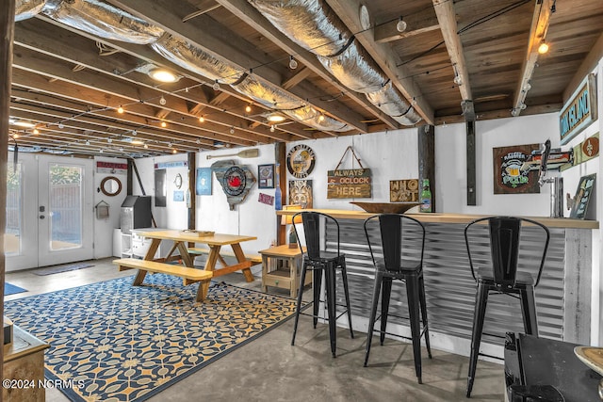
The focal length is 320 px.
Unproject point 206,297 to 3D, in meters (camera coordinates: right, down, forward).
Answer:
(-1.31, 1.33, 4.43)

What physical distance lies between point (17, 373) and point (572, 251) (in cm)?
345

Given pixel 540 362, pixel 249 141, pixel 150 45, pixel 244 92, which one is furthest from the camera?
pixel 249 141

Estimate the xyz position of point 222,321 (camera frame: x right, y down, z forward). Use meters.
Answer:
(-0.88, 1.35, 3.58)

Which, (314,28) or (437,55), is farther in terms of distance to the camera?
(437,55)

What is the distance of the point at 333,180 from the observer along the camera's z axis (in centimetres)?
506

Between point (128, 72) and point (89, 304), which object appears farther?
point (89, 304)

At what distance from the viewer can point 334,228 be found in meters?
3.48

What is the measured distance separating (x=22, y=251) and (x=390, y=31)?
25.2 ft

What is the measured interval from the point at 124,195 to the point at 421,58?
25.0 ft

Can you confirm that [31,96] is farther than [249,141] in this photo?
No

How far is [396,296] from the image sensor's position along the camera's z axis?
3115mm

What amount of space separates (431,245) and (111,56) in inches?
125

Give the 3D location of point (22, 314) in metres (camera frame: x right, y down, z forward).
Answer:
(-3.29, 1.34, 3.77)

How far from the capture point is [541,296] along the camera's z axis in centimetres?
250

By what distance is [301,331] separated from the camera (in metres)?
3.31

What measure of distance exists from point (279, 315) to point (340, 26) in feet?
10.0

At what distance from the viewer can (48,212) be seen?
670cm

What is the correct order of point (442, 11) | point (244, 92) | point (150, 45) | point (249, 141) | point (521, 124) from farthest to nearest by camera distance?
point (249, 141) → point (521, 124) → point (244, 92) → point (150, 45) → point (442, 11)

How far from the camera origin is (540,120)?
360 centimetres

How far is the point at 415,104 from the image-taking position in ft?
10.6

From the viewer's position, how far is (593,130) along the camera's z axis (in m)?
2.29

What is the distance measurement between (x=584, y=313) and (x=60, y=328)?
188 inches
